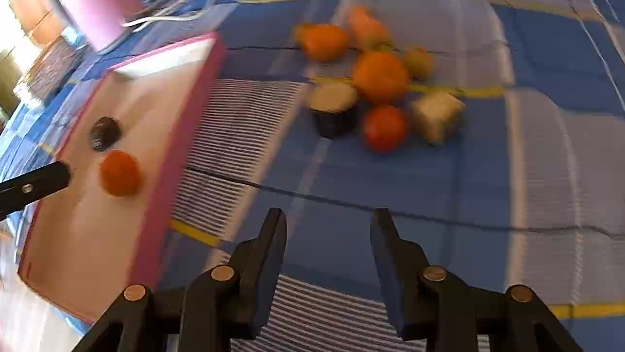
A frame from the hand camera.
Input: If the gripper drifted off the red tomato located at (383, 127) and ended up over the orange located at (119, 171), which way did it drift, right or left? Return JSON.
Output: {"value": "left"}
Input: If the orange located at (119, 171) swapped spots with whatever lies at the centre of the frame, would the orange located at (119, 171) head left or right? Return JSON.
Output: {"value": "right"}
